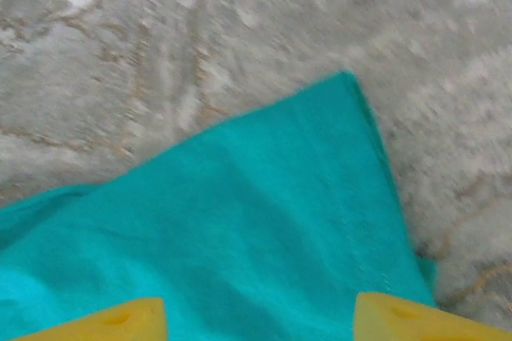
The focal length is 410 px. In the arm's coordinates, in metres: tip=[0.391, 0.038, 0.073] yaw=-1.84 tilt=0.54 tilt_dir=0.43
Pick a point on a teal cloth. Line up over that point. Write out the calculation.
Teal cloth: pixel (258, 226)
Where the gripper would land: (313, 256)
Offset right in the image ≈ -0.020 m
Offset up in the image ≈ 0.010 m
Image right, in the arm's axes = (cos(yaw), sin(yaw)) = (cos(-1.84), sin(-1.84)) = (-0.266, -0.964)
Image up, in the arm's axes = (-sin(yaw), cos(yaw)) = (0.964, -0.266)
Move = offset right * image right + offset up * image up = -0.020 * (-0.266, -0.964) + 0.010 * (0.964, -0.266) = (0.015, 0.017) m
Target = tip + move = (0.391, 0.038) + (0.015, 0.017) = (0.406, 0.055) m
Length of the move = sqrt(0.015^2 + 0.017^2) = 0.023 m
Lined up before moving (within 0.02 m)? 0.023 >= 0.02, so no
